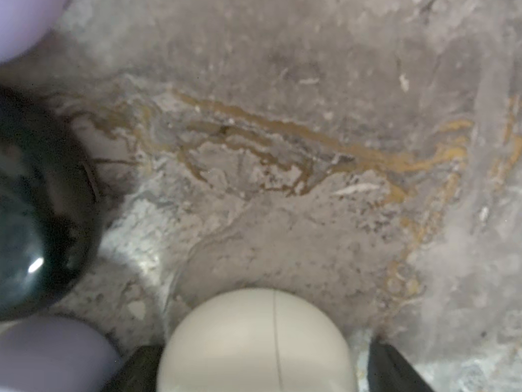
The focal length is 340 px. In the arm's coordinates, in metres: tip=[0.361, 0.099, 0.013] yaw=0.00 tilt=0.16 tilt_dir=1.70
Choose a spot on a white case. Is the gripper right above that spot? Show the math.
White case: pixel (258, 389)
Spot straight below the gripper: (271, 362)
Error right in the picture ≈ -0.002 m
Error up in the picture ≈ 0.013 m (measured in the arm's xy plane; from this camera angle, the point appears below the landing spot)
Picture right, in the arm's axes = (cos(yaw), sin(yaw)) = (cos(0.00), sin(0.00)) = (1.000, 0.000)
Picture up, in the arm's axes = (-sin(yaw), cos(yaw)) = (0.000, 1.000)
Move = error right · picture right + error up · picture up = -0.002 · (1.000, 0.000) + 0.013 · (0.000, 1.000) = (-0.002, 0.013) m
Goal = tip + move = (0.361, 0.099) + (-0.002, 0.013) = (0.359, 0.112) m
Length of the move = √((-0.002)² + 0.013²) = 0.013 m
Lined up (within 0.02 m)? 0.013 < 0.02, so yes
